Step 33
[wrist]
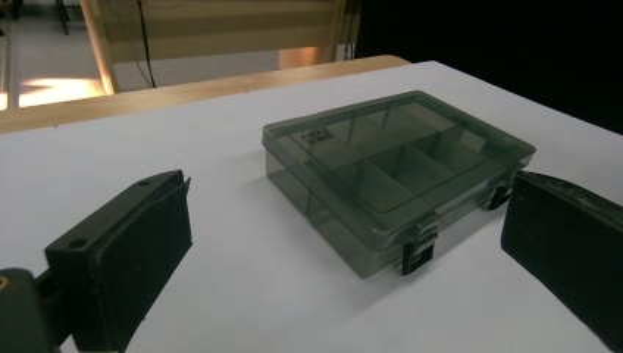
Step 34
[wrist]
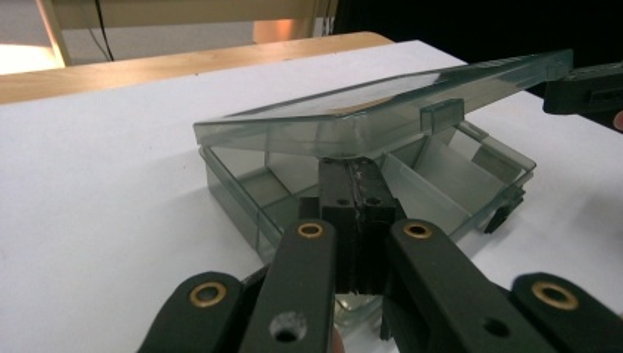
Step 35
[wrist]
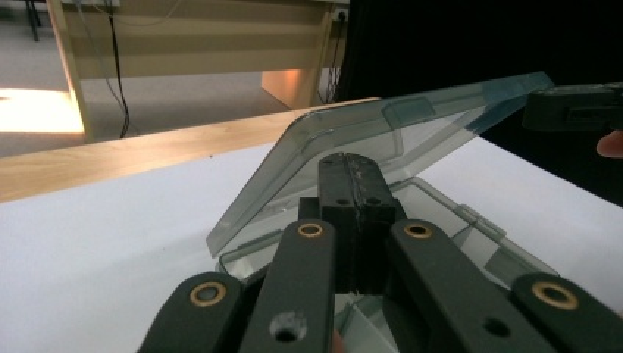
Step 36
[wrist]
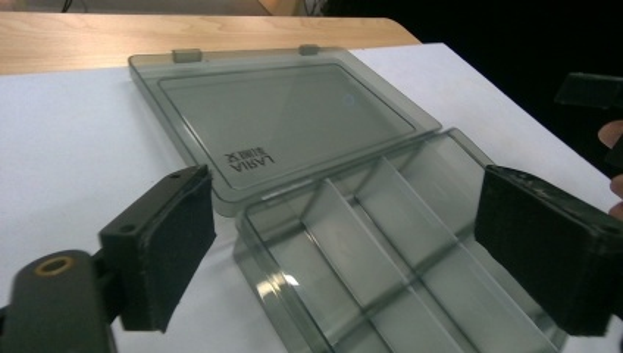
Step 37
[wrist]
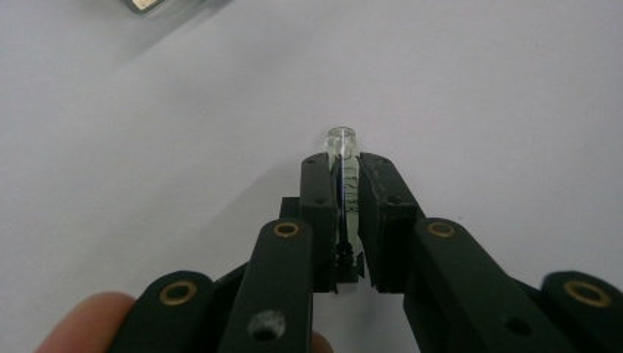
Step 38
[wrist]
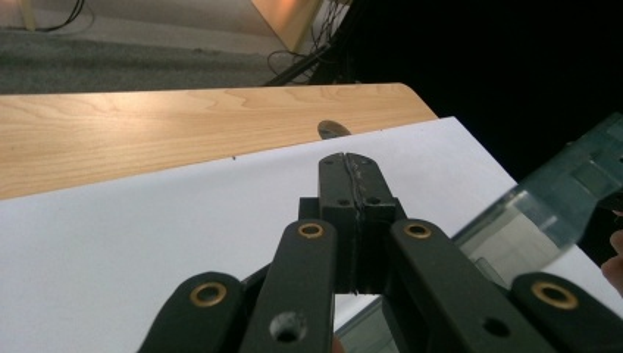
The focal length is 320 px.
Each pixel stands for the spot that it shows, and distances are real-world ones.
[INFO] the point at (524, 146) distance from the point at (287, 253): 1066 millimeters
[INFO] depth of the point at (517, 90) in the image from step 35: 179 millimeters
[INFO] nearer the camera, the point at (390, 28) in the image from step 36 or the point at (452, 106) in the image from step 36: the point at (452, 106) in the image from step 36
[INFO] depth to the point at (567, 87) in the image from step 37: 131 millimeters
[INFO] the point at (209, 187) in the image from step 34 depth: 213 millimeters
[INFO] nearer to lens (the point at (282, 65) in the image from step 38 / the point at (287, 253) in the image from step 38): the point at (287, 253) in the image from step 38
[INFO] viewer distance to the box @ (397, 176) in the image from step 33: 240 millimeters
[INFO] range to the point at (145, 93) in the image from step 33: 418 millimeters
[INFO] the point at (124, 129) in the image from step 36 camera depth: 192 millimeters
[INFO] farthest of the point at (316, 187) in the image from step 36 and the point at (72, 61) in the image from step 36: the point at (72, 61) in the image from step 36
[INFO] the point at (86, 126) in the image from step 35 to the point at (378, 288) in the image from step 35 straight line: 1649 millimeters
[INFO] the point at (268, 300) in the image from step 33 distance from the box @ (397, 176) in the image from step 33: 127 millimeters
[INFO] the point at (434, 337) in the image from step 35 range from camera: 52 millimeters
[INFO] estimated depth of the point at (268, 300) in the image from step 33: 187 millimeters
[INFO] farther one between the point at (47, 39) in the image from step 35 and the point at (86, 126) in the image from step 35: the point at (47, 39) in the image from step 35
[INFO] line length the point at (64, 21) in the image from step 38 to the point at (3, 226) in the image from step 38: 1497 millimeters
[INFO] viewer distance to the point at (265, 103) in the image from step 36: 254 millimeters
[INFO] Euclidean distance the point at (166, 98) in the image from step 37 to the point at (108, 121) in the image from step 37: 23 millimeters
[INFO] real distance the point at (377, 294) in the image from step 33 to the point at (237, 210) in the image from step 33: 117 millimeters
